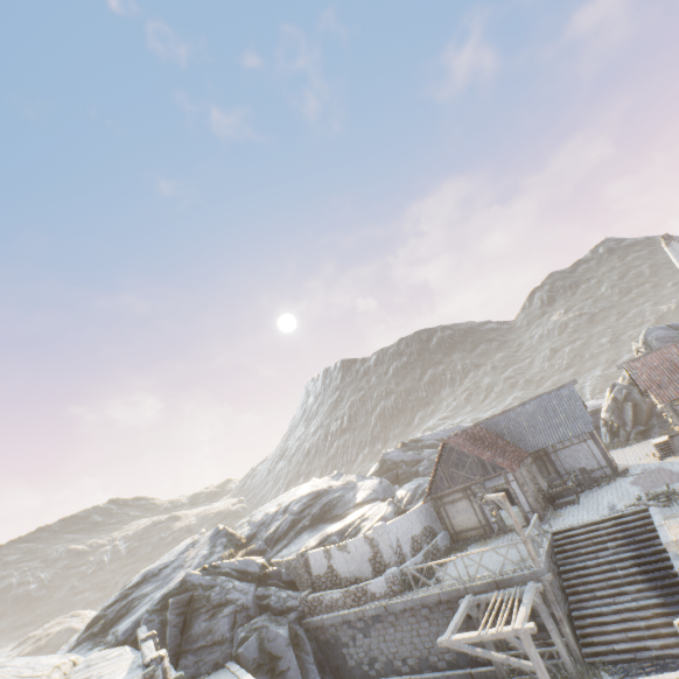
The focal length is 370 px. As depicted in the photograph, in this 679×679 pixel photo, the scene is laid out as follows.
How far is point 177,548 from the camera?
3227 centimetres

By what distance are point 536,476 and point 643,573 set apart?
29.2 ft

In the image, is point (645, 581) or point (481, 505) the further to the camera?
point (481, 505)

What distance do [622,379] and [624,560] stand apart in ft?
70.8

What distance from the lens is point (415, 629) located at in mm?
18031

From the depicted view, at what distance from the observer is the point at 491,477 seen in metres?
22.2

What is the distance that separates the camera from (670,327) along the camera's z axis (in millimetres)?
30691

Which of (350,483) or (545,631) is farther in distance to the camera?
(350,483)

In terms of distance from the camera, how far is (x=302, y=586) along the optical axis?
23918mm

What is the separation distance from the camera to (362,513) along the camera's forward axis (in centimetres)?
3079

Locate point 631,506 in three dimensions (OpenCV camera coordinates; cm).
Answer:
(1353, 776, 1722)

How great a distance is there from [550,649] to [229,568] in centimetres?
1830

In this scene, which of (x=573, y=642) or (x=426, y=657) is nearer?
(x=573, y=642)

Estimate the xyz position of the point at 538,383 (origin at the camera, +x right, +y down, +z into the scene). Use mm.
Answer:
(42406, 9388, 78897)

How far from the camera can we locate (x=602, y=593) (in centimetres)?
1533

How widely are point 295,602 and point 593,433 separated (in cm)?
2121

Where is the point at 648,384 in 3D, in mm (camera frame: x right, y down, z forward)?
(19343, 2837, 23082)

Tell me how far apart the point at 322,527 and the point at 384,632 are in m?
13.4

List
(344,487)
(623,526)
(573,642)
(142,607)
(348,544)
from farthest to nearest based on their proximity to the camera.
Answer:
(344,487)
(142,607)
(348,544)
(623,526)
(573,642)

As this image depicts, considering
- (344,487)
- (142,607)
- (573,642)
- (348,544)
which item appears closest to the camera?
(573,642)

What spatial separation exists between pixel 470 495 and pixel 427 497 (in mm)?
2620

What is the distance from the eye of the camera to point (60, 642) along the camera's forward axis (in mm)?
64259

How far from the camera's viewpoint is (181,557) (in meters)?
30.3
